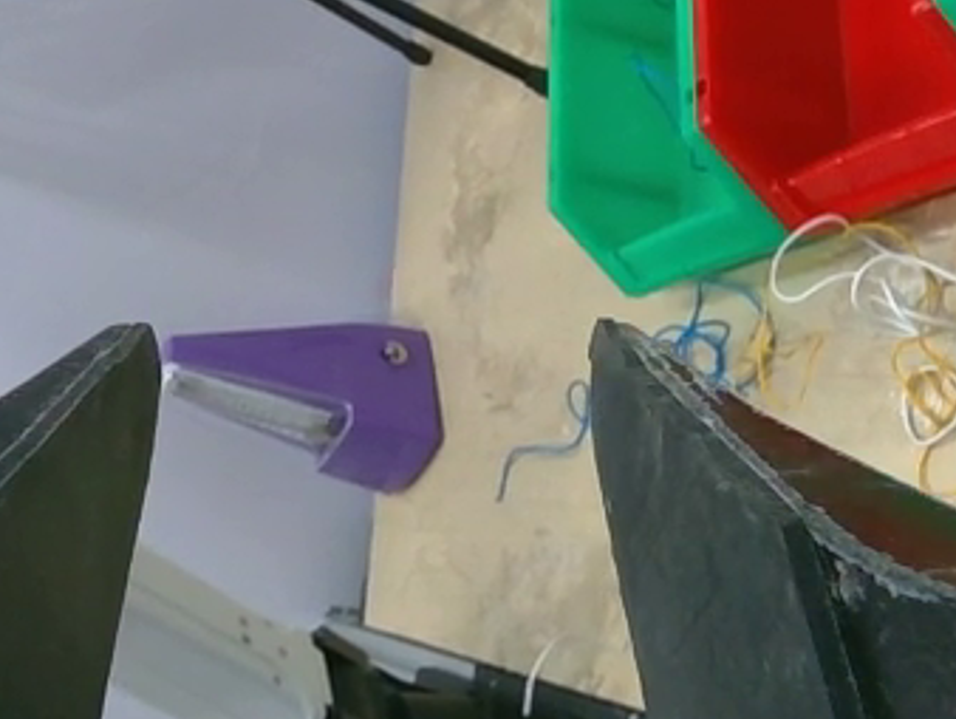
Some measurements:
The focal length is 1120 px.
**Question:** How far should the hand move laterally to line up with the red plastic bin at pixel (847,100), in centimeters?
**Answer:** right by 21.0 cm

**Question:** What is the remaining forward travel for the fingers to reach the red plastic bin, in centimeters?
**Answer:** roughly 27.4 cm

